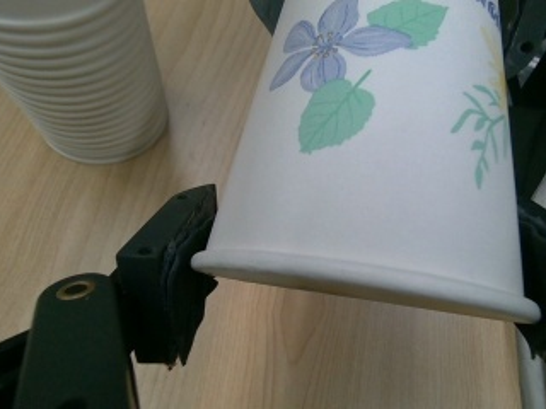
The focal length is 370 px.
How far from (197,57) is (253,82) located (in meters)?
0.043

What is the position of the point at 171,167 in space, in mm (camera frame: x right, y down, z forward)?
(-59, -22, 223)

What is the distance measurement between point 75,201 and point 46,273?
0.040 metres

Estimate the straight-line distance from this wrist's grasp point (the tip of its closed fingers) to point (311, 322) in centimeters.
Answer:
9.8

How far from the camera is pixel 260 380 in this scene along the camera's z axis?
0.586 ft

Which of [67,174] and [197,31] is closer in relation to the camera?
[67,174]

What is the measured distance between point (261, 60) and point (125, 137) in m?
0.114

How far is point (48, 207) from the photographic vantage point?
20.6 centimetres

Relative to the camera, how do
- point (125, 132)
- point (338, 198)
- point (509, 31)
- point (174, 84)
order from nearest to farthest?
point (338, 198) → point (509, 31) → point (125, 132) → point (174, 84)

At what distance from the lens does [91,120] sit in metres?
0.187

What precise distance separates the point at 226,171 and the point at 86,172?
77mm

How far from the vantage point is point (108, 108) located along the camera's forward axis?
18.5cm

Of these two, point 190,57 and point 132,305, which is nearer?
point 132,305

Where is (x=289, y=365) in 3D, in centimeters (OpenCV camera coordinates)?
(0.8, 8.0, 18.3)

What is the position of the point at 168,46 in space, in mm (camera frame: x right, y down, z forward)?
(-72, -109, 262)

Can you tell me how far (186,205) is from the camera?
86 mm

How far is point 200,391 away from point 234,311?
0.128 feet

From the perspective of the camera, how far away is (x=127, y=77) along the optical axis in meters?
0.177

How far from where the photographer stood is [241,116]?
0.797 feet

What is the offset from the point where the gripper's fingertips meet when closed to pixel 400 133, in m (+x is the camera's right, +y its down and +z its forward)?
(-0.001, -0.017, -0.056)

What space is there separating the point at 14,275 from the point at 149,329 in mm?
157

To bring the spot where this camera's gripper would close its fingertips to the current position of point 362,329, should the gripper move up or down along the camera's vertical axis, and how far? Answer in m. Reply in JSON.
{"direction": "down", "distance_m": 0.060}

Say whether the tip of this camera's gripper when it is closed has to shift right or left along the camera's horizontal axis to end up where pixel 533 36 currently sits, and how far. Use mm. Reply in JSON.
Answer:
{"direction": "right", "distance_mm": 55}

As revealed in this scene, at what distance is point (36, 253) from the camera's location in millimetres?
195

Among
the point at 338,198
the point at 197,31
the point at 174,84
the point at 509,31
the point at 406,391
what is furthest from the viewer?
the point at 197,31

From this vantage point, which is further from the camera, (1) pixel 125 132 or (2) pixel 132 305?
(1) pixel 125 132

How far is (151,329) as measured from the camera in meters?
0.072
